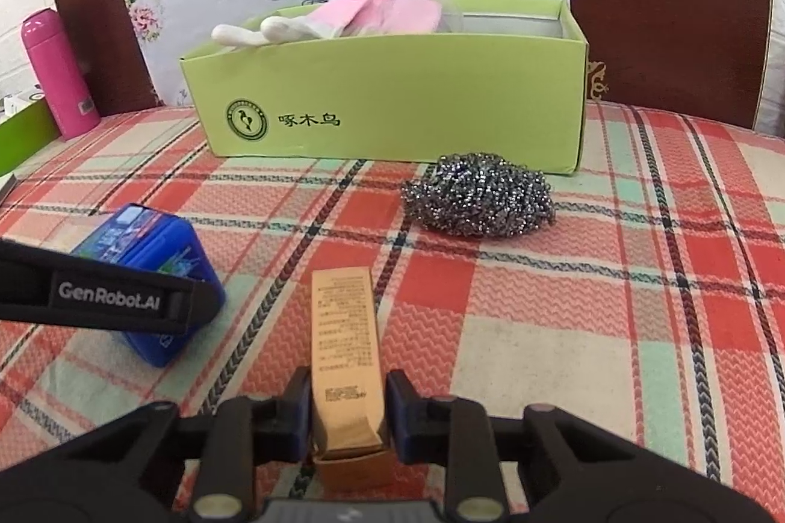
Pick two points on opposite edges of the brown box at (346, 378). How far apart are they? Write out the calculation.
Actual size ≈ 2.0 cm
Edge pixels: (312, 382), (382, 374)
Size in the image = √((382 − 312)² + (382 − 374)²) = 70 px
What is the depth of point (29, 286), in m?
0.090
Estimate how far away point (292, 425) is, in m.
0.094
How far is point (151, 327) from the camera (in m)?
0.122
